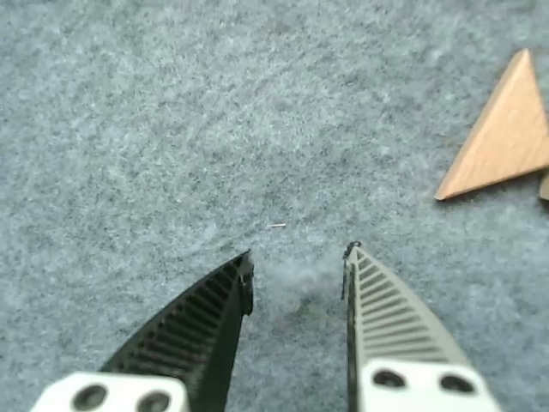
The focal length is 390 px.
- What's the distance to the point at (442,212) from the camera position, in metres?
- Around 0.125 m.
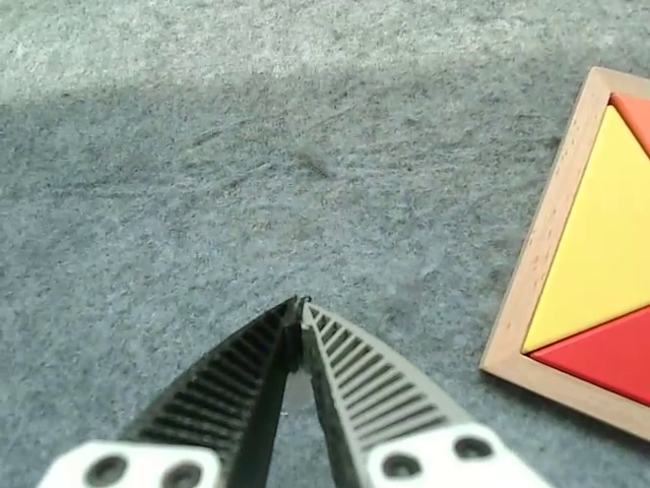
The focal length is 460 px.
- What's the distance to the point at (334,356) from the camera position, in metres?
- Around 0.105 m.
